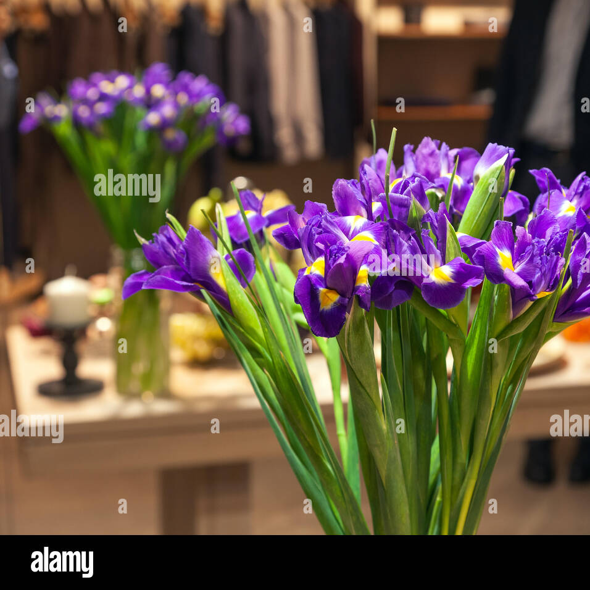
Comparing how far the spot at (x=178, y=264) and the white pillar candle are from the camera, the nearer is the spot at (x=178, y=264).
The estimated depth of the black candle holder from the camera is 2016 mm.
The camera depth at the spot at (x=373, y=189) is 1165 mm.
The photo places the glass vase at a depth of 1978 mm.
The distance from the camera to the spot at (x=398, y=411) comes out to 1190 mm.
